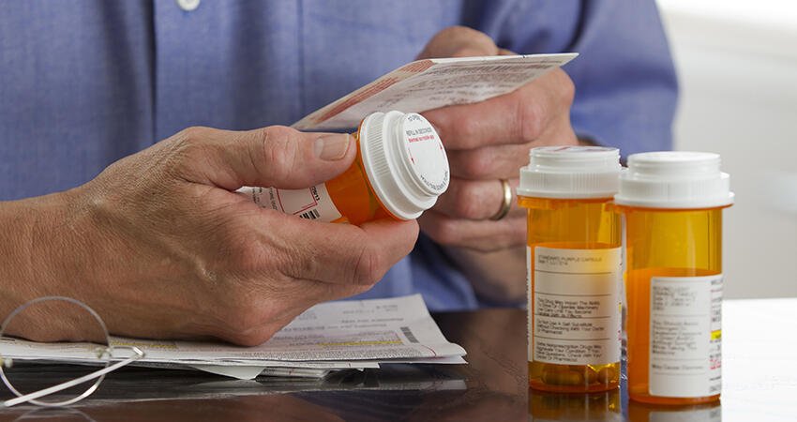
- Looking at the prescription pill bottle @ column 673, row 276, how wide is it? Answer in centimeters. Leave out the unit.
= 3.2
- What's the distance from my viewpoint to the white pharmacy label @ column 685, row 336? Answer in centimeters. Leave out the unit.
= 49.6
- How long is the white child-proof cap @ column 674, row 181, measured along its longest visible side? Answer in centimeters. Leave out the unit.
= 3.6
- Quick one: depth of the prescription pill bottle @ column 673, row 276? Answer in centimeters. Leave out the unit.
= 50.2
